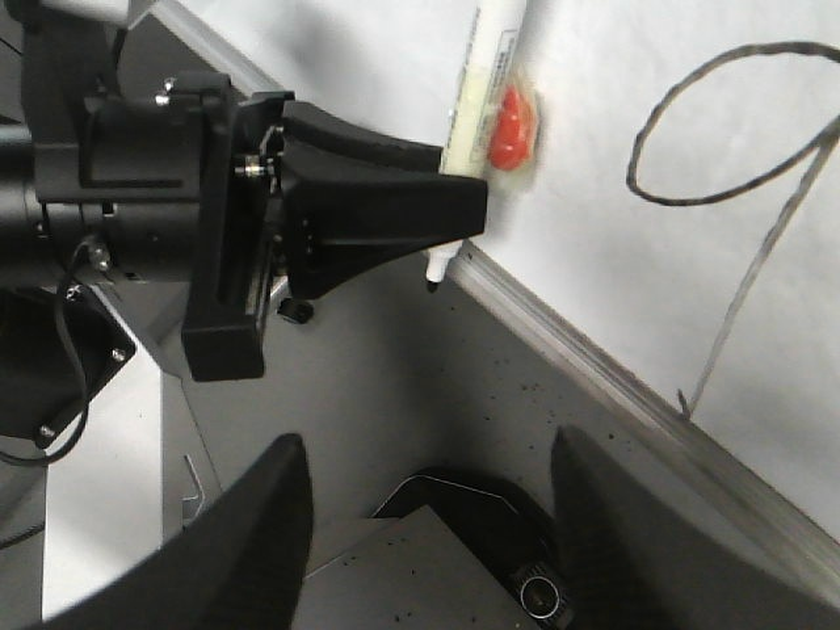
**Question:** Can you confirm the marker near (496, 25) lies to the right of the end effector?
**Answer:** yes

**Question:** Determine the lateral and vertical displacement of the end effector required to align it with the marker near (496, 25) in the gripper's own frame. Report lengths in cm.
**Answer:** You'd move 2.4 centimetres right and 8.1 centimetres up.

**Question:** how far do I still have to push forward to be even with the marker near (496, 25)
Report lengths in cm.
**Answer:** Estimated 12.5 centimetres.

